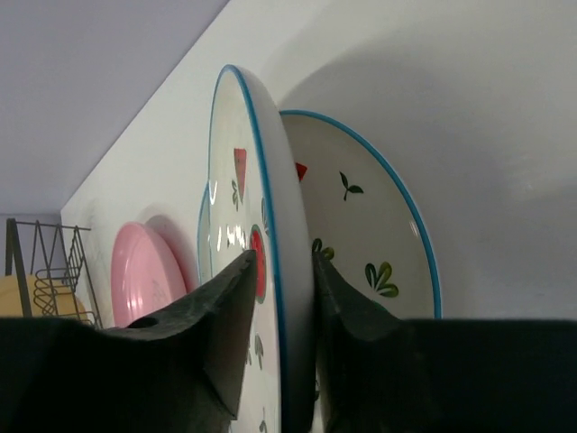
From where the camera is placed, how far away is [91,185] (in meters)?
0.609

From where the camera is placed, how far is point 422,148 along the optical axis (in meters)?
0.165

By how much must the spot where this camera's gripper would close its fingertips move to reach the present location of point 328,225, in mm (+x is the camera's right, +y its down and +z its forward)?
(24, -13, 47)

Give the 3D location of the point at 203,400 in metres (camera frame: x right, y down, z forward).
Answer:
(-0.019, 0.037, 0.070)

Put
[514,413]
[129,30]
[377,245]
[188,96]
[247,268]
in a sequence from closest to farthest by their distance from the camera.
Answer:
[514,413] → [247,268] → [377,245] → [129,30] → [188,96]

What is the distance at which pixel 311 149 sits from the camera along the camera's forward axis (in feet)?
0.660

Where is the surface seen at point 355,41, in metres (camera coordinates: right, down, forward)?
(0.032, -0.092, 0.189)

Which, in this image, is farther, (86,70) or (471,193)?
(86,70)

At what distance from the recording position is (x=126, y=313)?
0.464 meters

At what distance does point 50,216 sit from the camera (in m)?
0.842

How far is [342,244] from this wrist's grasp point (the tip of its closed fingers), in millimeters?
51

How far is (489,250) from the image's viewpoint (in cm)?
14.6

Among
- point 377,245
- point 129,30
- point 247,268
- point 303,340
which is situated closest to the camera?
point 303,340

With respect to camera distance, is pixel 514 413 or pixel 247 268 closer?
pixel 514 413

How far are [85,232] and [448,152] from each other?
0.683m

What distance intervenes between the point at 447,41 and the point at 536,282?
107 mm

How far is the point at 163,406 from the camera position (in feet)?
0.181

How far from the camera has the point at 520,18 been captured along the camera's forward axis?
13.3cm

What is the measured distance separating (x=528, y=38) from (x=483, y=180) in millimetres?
55

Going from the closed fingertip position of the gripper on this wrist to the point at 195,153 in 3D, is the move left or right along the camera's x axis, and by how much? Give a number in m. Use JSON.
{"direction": "left", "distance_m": 0.088}

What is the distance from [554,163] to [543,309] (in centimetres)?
5.5

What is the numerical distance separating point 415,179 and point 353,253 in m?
0.049

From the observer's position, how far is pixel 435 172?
0.161 m

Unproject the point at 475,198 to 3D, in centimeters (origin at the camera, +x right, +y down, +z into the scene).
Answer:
(7.6, -0.7, 14.9)

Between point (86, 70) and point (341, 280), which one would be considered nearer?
point (341, 280)

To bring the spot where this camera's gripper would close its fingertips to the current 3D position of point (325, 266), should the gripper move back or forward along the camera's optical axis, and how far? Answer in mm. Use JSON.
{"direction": "back", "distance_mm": 27}

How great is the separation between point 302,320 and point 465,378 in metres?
0.068
